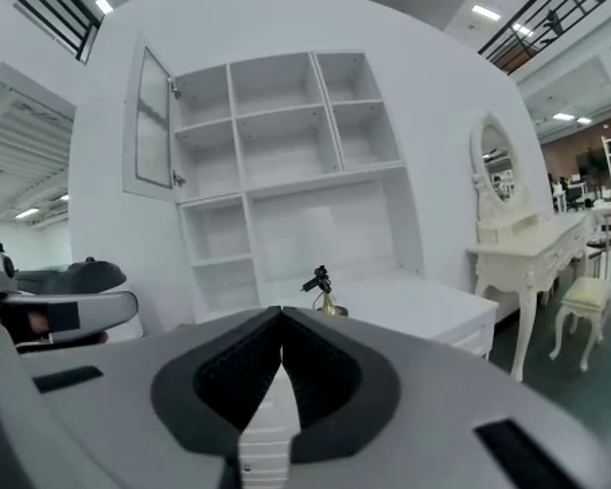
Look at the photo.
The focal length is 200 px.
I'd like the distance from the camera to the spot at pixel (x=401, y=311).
Approx. 64.6 centimeters.
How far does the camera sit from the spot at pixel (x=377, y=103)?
Approx. 77.0 centimeters.
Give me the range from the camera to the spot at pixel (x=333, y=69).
Approx. 83.3 centimeters.
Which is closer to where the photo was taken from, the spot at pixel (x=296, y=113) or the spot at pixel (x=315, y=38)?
The spot at pixel (x=296, y=113).
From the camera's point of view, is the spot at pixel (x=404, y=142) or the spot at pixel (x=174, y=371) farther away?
The spot at pixel (x=404, y=142).
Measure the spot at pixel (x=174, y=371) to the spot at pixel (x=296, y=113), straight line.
Approx. 93.4 centimeters.
